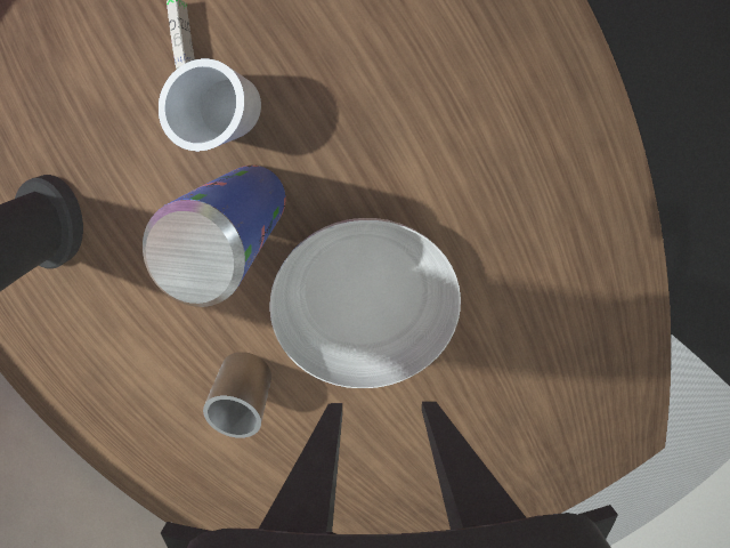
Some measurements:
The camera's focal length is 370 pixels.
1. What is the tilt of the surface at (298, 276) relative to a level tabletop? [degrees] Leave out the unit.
38
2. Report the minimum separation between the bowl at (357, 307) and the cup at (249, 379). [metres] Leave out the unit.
0.046
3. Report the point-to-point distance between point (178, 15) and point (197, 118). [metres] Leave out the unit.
0.083
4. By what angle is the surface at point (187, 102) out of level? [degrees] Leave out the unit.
87
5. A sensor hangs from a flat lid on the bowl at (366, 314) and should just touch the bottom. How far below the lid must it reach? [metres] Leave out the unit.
0.034
